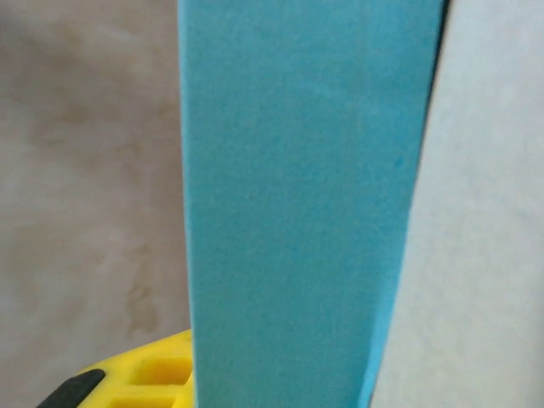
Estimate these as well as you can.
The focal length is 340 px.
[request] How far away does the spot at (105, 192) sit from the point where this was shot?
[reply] Around 27.9 cm.
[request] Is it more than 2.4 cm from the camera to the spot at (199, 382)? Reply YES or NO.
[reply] YES
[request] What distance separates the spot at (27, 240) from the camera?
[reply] I'd estimate 23.4 cm.
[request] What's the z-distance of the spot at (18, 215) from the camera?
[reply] Looks like 23.4 cm.
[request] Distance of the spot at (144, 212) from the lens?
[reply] Close to 29.8 cm.
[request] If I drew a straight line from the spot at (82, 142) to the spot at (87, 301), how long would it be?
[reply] roughly 12.9 cm
